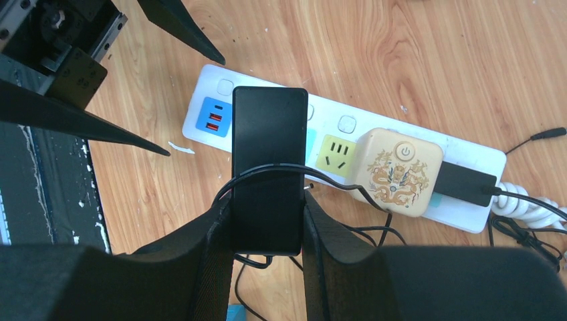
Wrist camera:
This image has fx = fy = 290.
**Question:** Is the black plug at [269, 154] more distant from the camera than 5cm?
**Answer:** yep

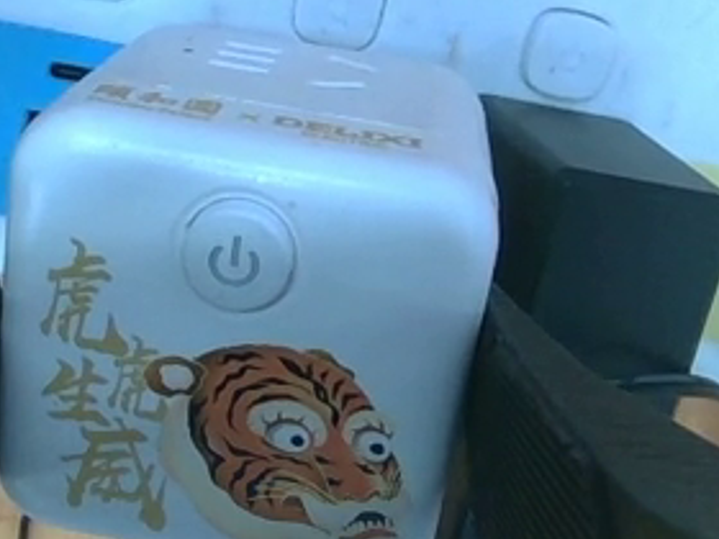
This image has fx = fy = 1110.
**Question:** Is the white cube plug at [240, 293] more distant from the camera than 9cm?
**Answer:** yep

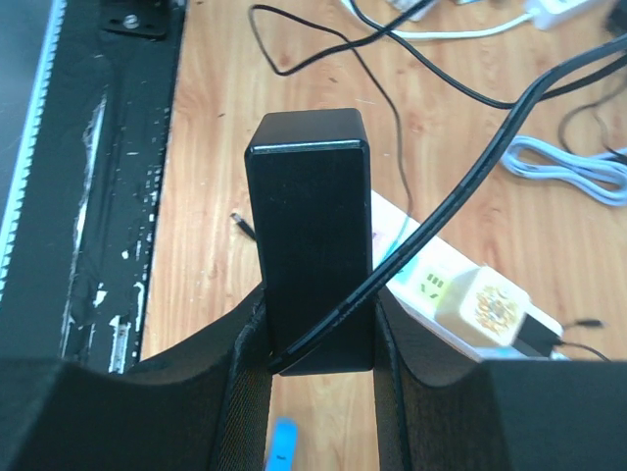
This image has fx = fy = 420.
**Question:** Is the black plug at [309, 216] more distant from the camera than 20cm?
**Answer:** nope

